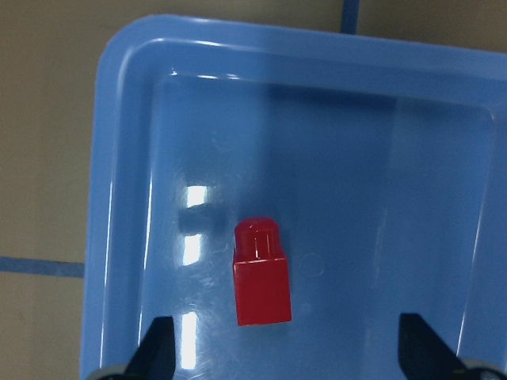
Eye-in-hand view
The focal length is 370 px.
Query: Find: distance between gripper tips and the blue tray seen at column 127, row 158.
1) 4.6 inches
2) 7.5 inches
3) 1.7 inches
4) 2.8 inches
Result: 1) 4.6 inches
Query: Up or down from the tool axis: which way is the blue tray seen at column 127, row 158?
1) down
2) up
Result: 2) up
